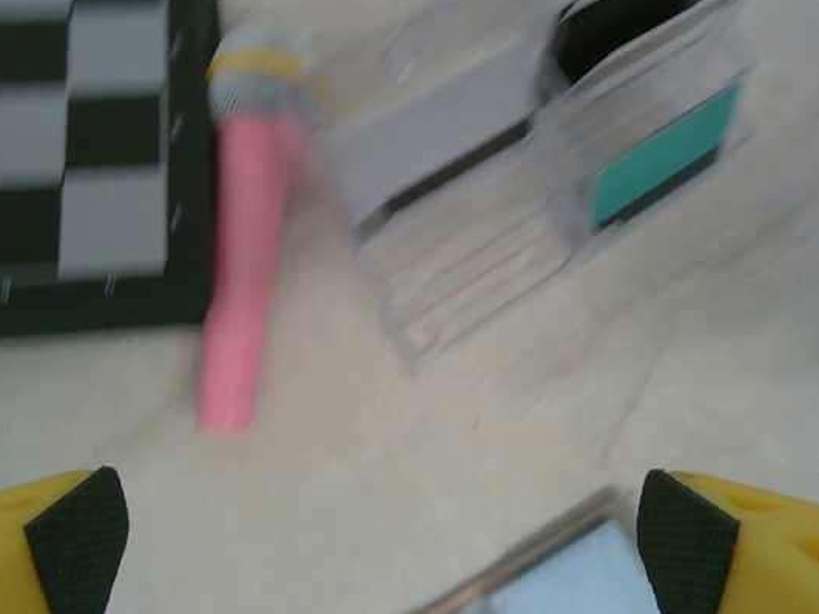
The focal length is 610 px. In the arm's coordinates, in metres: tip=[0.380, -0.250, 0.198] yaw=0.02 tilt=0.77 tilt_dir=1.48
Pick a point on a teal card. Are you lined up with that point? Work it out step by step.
Teal card: pixel (663, 158)
Going straight down, the gripper lands at: (339, 482)
Error right in the image: about 0.144 m
Error up in the image: about 0.137 m
Image right, in the arm's axes = (cos(yaw), sin(yaw)) = (cos(0.02), sin(0.02)) = (1.000, 0.020)
Image up, in the arm's axes = (-sin(yaw), cos(yaw)) = (-0.020, 1.000)
Move = error right * image right + error up * image up = 0.144 * (1.000, 0.020) + 0.137 * (-0.020, 1.000) = (0.141, 0.140) m
New position = tip + move = (0.380, -0.250) + (0.141, 0.140) = (0.521, -0.110) m
Distance to move = sqrt(0.141^2 + 0.140^2) = 0.199 m
Lined up (within 0.02 m)? 0.199 >= 0.02, so no
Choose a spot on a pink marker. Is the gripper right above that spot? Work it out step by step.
Pink marker: pixel (239, 258)
Going straight down, the gripper lands at: (339, 482)
Error right in the image: about -0.043 m
Error up in the image: about 0.089 m
Image right, in the arm's axes = (cos(yaw), sin(yaw)) = (cos(0.02), sin(0.02)) = (1.000, 0.020)
Image up, in the arm's axes = (-sin(yaw), cos(yaw)) = (-0.020, 1.000)
Move = error right * image right + error up * image up = -0.043 * (1.000, 0.020) + 0.089 * (-0.020, 1.000) = (-0.045, 0.088) m
New position = tip + move = (0.380, -0.250) + (-0.045, 0.088) = (0.335, -0.162) m
Distance to move = sqrt((-0.045)^2 + 0.088^2) = 0.099 m
Lined up (within 0.02 m)? 0.099 >= 0.02, so no
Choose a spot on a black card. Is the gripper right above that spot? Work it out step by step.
Black card: pixel (648, 11)
Going straight down, the gripper lands at: (339, 482)
Error right in the image: about 0.121 m
Error up in the image: about 0.181 m
Image right, in the arm's axes = (cos(yaw), sin(yaw)) = (cos(0.02), sin(0.02)) = (1.000, 0.020)
Image up, in the arm's axes = (-sin(yaw), cos(yaw)) = (-0.020, 1.000)
Move = error right * image right + error up * image up = 0.121 * (1.000, 0.020) + 0.181 * (-0.020, 1.000) = (0.117, 0.183) m
New position = tip + move = (0.380, -0.250) + (0.117, 0.183) = (0.497, -0.067) m
Distance to move = sqrt(0.117^2 + 0.183^2) = 0.217 m
Lined up (within 0.02 m)? 0.217 >= 0.02, so no
